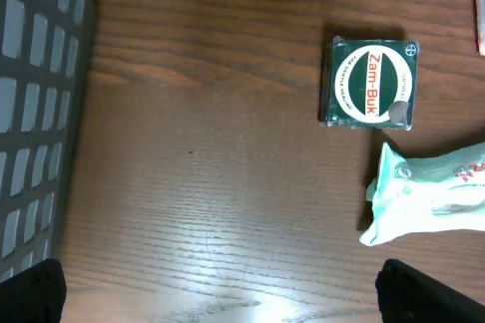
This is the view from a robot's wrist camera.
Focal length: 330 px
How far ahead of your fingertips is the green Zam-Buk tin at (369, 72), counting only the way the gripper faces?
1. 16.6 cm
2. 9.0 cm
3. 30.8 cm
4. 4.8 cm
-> 1. 16.6 cm
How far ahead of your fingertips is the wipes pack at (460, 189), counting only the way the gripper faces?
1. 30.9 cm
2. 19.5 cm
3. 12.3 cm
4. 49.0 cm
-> 3. 12.3 cm
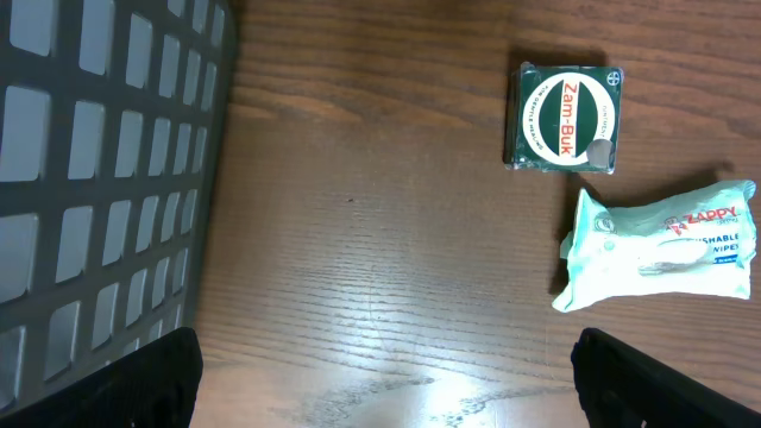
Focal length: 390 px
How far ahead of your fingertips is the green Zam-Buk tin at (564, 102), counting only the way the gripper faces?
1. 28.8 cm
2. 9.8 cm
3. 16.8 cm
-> 3. 16.8 cm
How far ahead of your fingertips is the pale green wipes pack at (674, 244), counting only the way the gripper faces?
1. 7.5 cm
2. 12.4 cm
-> 2. 12.4 cm
